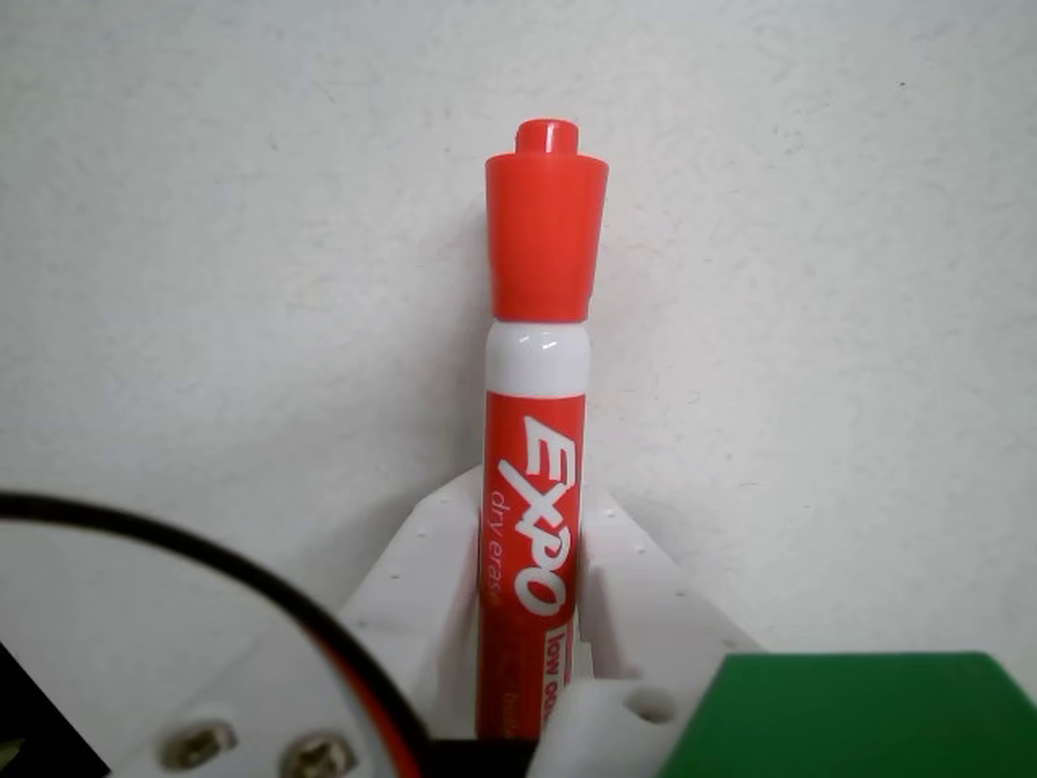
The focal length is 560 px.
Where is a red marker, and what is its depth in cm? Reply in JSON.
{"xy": [527, 571], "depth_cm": 10.6}
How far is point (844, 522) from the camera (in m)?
0.123
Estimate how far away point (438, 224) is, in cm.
11.1
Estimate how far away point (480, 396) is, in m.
0.122
